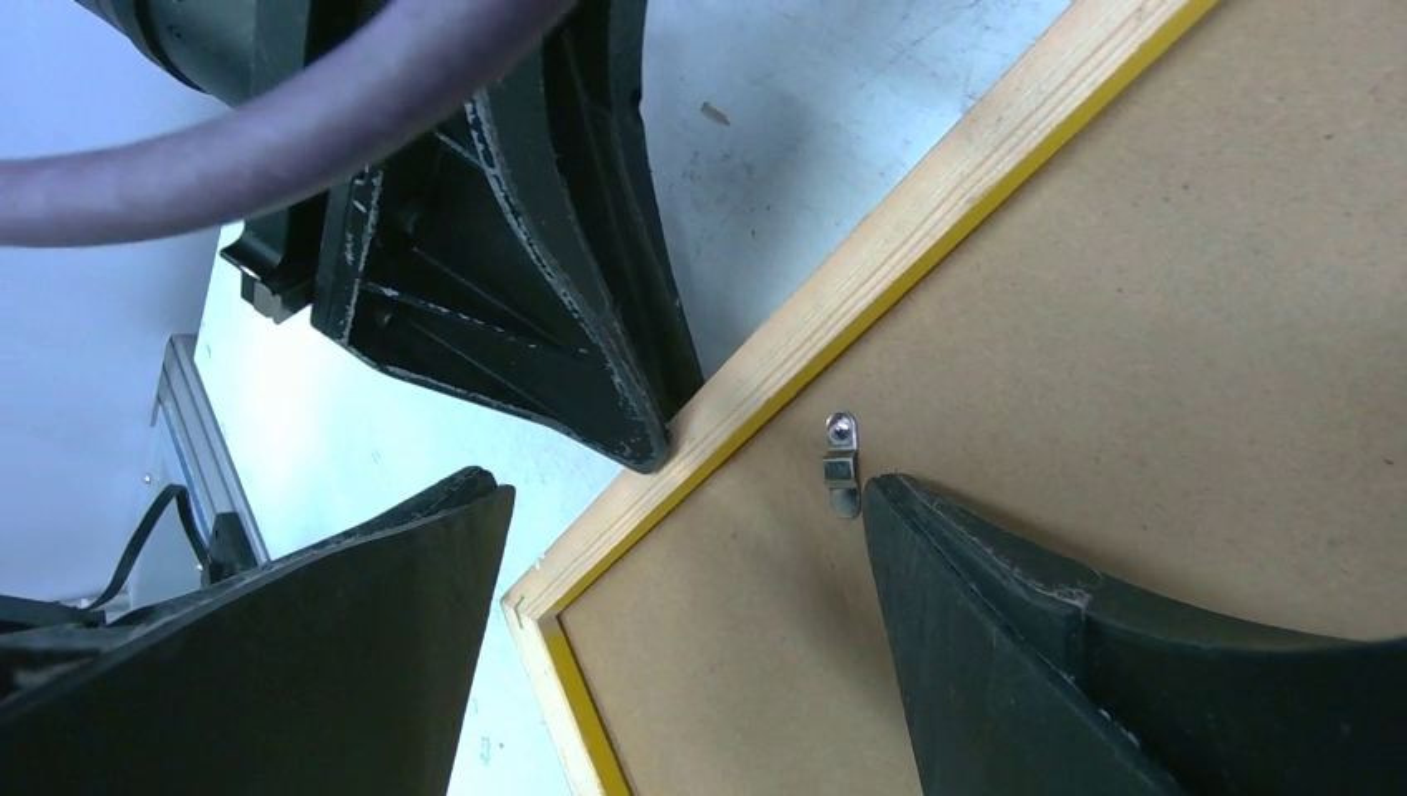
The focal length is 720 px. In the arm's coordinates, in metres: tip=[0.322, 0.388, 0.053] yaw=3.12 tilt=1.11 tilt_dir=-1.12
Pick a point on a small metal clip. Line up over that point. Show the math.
Small metal clip: at (842, 430)
Going straight down, the gripper lands at: (775, 477)
Offset right in the picture ≈ 0.019 m
Offset up in the picture ≈ 0.011 m
Picture right, in the arm's axes = (cos(yaw), sin(yaw)) = (cos(3.12), sin(3.12)) = (-1.000, 0.022)
Picture up, in the arm's axes = (-sin(yaw), cos(yaw)) = (-0.022, -1.000)
Move = offset right × picture right + offset up × picture up = 0.019 × (-1.000, 0.022) + 0.011 × (-0.022, -1.000) = (-0.019, -0.011) m
Goal = tip + move = (0.322, 0.388) + (-0.019, -0.011) = (0.303, 0.377) m
Distance to move = √((-0.019)² + (-0.011)²) = 0.022 m
Already lined up (within 0.02 m)? 0.022 ≥ 0.02, so no
